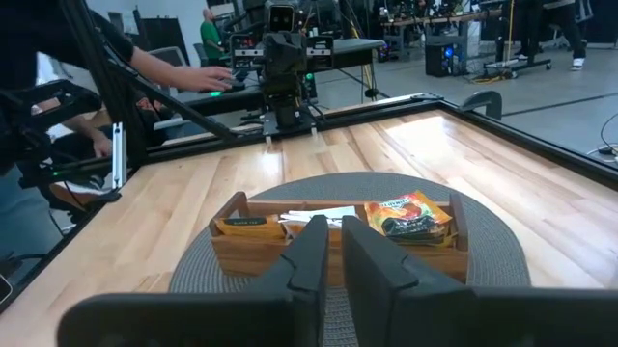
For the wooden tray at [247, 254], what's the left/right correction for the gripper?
Left 0.071 meters.
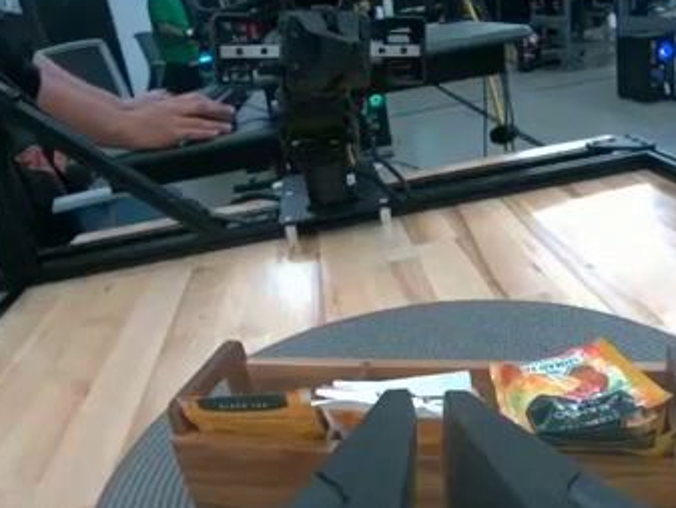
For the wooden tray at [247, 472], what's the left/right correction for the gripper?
Left 0.071 meters.
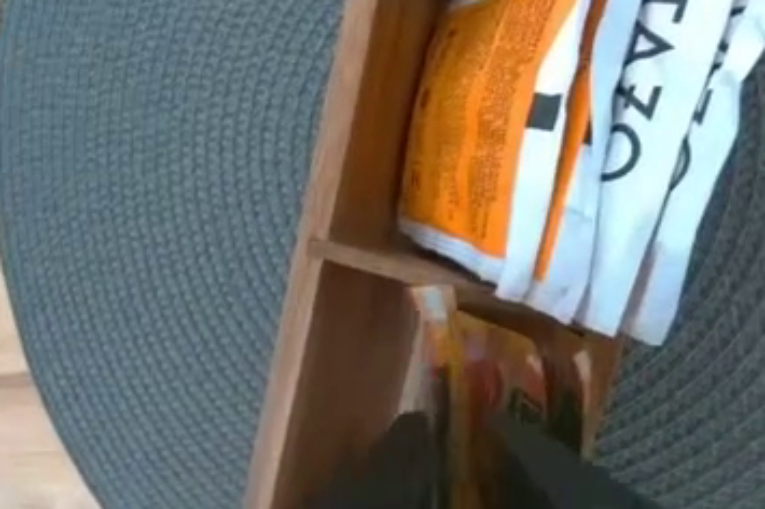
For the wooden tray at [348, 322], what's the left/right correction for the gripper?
Left 0.024 meters.
